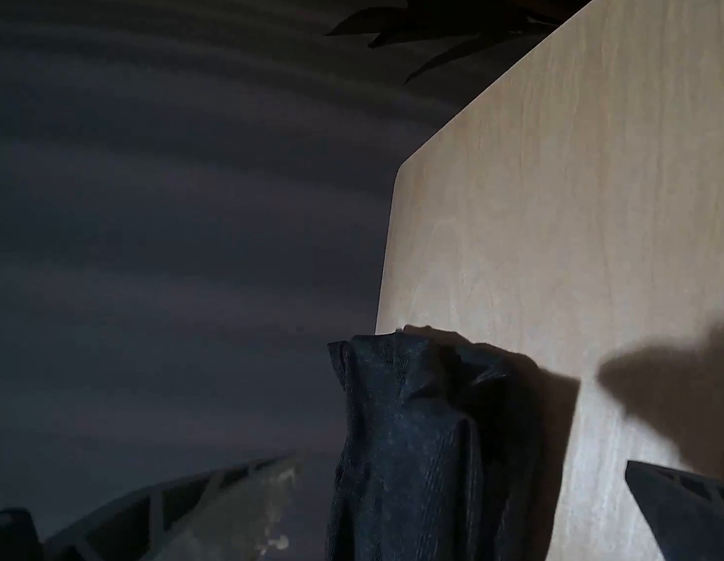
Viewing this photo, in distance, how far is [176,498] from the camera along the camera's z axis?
83 millimetres

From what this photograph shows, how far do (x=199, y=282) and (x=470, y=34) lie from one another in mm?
665

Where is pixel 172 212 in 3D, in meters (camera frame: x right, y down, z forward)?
(-0.339, -0.123, 0.905)

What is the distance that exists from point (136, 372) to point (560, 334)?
85.7 cm

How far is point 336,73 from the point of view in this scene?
980 millimetres

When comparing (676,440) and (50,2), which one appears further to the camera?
(50,2)

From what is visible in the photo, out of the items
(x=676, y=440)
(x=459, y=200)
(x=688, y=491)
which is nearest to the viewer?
(x=688, y=491)

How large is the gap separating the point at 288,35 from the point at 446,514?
999 millimetres

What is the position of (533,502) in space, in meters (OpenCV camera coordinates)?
(0.065, 0.088, 0.173)

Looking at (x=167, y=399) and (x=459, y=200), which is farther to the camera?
(x=167, y=399)

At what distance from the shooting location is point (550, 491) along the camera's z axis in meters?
0.163

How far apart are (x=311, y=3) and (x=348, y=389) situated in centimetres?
90.4

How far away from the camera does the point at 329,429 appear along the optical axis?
3.080 feet

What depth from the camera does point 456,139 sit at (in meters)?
0.323

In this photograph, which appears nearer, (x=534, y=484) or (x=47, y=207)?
(x=534, y=484)

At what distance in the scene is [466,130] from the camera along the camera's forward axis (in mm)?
304

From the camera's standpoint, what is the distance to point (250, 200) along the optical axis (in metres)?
0.934

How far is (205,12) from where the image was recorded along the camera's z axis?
36.95 inches

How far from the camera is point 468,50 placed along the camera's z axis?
878 millimetres

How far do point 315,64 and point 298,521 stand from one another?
2.947 feet

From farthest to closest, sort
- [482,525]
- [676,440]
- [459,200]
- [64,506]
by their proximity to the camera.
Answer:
[64,506] → [459,200] → [482,525] → [676,440]

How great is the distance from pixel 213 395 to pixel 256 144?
0.467m

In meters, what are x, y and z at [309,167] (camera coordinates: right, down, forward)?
(-0.103, -0.217, 0.959)
